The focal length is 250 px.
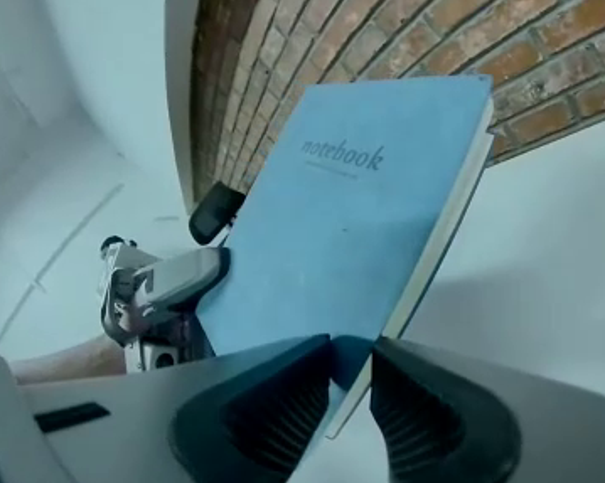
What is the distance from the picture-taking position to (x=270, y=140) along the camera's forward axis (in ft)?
2.757

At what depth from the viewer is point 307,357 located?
9.9 cm

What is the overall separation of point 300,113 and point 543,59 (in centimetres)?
38.4

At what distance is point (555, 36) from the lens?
17.4 cm

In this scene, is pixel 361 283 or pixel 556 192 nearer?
pixel 361 283

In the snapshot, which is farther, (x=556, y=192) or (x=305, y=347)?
(x=556, y=192)

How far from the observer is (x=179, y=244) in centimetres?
243.8

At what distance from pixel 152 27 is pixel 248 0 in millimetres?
275

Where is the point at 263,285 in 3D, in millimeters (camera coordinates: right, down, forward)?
(-24, 27, 160)

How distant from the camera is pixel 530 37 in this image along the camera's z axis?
20.1 cm

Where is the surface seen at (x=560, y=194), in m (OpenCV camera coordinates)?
(0.259, -0.043, 0.176)

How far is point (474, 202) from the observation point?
0.969ft

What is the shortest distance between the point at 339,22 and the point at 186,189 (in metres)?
1.675

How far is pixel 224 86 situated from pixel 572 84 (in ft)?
2.969

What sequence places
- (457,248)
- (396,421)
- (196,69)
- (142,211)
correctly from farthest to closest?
(142,211) > (196,69) > (457,248) > (396,421)

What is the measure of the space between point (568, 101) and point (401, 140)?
1.302 ft

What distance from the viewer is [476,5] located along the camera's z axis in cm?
21.9

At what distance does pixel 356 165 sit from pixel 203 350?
19.9 centimetres

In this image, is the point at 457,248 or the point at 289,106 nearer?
the point at 457,248

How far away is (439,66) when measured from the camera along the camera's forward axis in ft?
1.087

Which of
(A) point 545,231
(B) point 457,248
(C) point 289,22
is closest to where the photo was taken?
(A) point 545,231

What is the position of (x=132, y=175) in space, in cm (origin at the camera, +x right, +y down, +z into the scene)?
(-171.7, -60.7, 234.3)

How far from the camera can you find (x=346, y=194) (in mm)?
133
